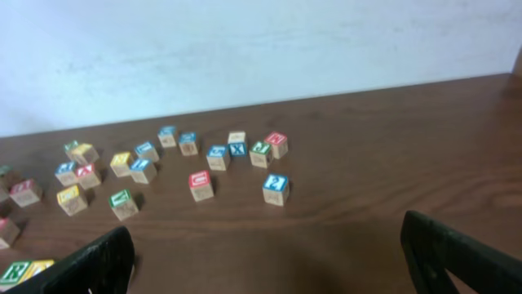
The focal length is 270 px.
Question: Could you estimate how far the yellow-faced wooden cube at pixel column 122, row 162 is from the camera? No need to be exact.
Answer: Roughly 47 cm

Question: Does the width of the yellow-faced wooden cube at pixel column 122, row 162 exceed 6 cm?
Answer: No

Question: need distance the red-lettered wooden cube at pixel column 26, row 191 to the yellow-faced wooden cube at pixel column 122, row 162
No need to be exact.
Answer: Roughly 16 cm

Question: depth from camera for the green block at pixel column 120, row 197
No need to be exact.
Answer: Roughly 40 cm

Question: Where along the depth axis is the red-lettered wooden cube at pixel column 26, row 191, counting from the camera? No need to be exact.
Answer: Roughly 44 cm

